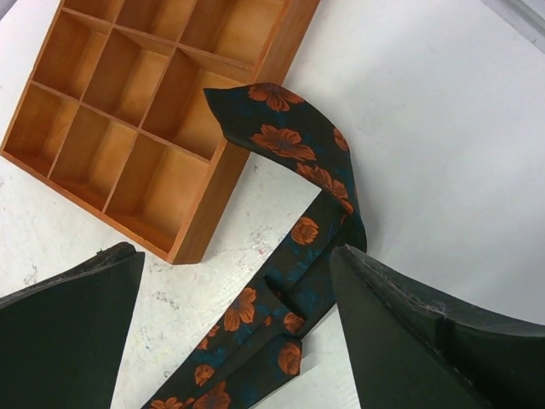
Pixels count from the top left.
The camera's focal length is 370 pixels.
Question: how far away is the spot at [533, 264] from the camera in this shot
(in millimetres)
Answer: 264 mm.

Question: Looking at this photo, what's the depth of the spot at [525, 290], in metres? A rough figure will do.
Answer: About 0.26 m.

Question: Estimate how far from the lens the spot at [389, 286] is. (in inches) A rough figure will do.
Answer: Somewhere near 4 in.

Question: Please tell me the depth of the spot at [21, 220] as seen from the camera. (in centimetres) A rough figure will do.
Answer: Roughly 42 cm.

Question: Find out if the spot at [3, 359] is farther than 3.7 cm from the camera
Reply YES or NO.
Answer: YES

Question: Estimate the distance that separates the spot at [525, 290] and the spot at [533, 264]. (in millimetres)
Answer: The distance is about 18 mm.

